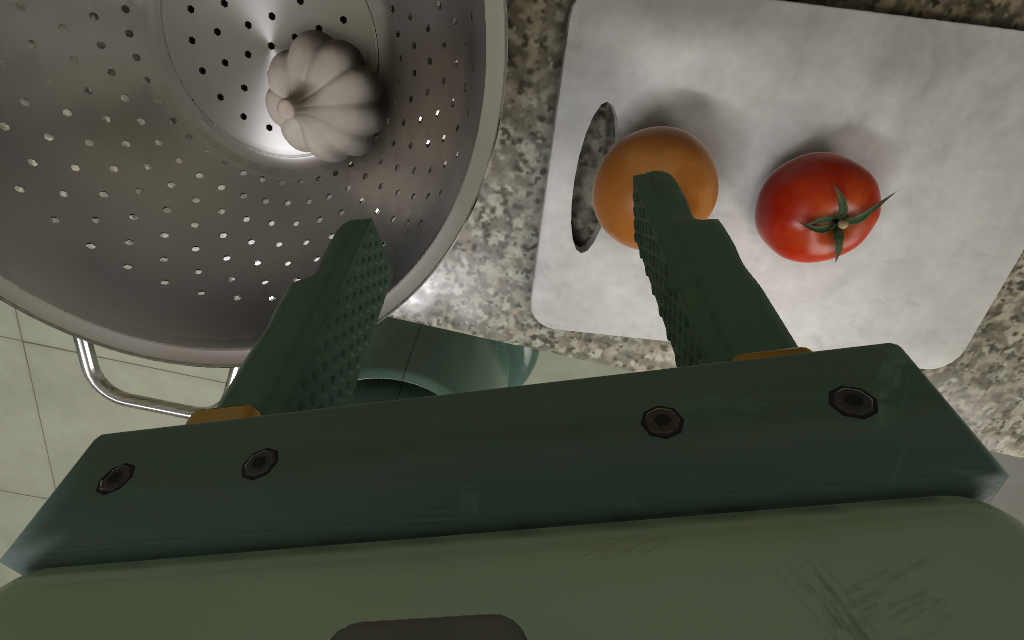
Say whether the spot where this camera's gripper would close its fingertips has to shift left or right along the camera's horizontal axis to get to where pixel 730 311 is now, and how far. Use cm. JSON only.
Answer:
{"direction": "right", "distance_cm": 4.0}

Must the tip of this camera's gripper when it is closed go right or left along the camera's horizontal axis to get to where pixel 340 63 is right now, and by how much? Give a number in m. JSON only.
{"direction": "left", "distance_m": 0.073}

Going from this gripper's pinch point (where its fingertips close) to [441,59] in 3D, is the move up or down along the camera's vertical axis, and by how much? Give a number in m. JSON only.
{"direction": "up", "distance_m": 0.087}

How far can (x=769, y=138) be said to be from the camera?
0.274m

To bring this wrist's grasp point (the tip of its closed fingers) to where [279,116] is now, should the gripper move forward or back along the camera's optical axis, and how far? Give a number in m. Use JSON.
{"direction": "forward", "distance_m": 0.086}

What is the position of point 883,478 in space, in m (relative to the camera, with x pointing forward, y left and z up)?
(0.050, -0.036, -0.015)

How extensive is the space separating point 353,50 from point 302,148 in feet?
0.168

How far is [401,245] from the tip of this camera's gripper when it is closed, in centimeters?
8.8

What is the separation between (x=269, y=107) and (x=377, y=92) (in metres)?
0.050

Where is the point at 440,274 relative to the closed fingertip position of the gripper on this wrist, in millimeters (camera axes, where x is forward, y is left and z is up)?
(176, 43, 2)

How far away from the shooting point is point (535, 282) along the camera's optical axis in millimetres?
315

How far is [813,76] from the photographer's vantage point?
0.261m

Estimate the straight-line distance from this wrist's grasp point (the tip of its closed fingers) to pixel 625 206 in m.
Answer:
0.113

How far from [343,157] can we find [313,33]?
54 millimetres

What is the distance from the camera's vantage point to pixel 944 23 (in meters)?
0.249

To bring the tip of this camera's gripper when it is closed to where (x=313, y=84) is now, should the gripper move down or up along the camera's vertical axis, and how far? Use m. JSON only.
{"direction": "up", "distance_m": 0.075}

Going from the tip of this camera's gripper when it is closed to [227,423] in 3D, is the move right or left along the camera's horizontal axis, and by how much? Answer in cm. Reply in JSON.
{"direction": "left", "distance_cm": 3.8}

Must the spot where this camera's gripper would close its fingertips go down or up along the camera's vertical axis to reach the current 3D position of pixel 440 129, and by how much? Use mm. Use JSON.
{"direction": "up", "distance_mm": 59}

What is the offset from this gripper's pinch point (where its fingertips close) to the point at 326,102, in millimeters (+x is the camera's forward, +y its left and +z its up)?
(77, 80, 69)

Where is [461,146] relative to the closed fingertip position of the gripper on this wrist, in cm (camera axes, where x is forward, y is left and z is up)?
(5.4, 1.8, 4.2)
